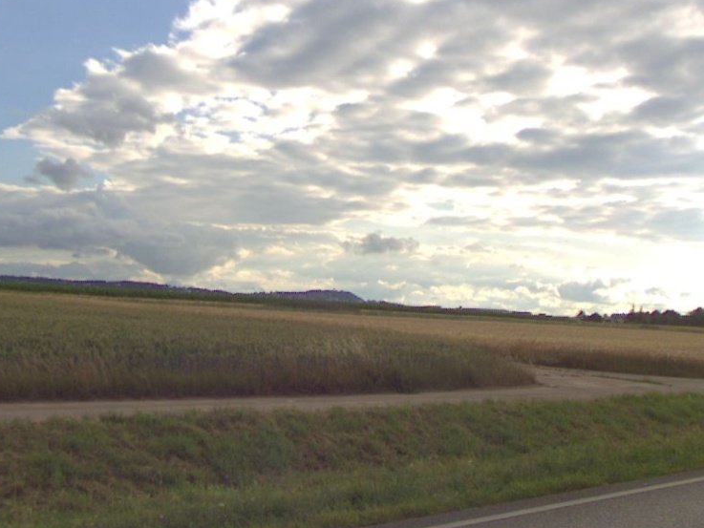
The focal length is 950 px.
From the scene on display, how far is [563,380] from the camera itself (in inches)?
1037

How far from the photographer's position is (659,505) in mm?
8830

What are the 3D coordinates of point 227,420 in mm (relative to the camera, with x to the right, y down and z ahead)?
(-1664, 2008, 12448)

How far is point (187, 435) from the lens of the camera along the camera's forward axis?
1137 centimetres

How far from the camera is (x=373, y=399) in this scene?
57.8 ft

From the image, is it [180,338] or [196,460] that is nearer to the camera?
[196,460]

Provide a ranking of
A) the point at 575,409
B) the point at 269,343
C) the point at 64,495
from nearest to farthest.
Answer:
the point at 64,495
the point at 575,409
the point at 269,343

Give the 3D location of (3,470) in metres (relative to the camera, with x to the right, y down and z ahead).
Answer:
(-3.57, 2.02, 9.26)

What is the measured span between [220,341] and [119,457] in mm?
10030

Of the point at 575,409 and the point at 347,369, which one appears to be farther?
the point at 347,369

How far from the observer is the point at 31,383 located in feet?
47.2

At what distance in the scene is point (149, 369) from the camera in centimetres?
1620

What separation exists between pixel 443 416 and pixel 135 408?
4880 mm

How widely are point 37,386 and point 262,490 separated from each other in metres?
6.23

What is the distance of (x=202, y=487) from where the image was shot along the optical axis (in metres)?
9.44

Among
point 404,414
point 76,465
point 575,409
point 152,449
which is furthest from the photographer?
point 575,409

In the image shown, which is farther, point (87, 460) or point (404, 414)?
point (404, 414)

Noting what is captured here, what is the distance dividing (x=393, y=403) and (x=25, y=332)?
7.31m

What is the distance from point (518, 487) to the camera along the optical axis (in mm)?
9346

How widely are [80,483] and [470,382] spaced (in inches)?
537

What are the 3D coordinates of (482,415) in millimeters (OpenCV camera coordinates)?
(2107, 2387, 15668)

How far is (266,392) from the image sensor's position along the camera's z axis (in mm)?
17455

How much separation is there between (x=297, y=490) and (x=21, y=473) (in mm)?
2825
